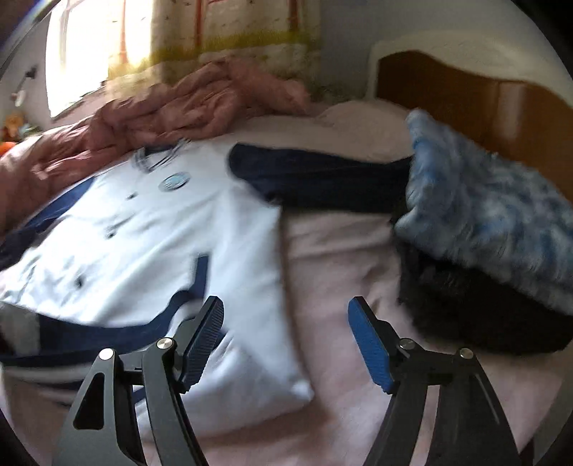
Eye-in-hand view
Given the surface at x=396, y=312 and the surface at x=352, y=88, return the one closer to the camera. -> The surface at x=396, y=312
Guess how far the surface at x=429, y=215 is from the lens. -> 12.4cm
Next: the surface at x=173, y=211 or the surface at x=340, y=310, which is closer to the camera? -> The surface at x=340, y=310
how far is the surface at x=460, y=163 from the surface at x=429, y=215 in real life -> 6.9cm
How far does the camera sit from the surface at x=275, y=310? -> 16.7cm
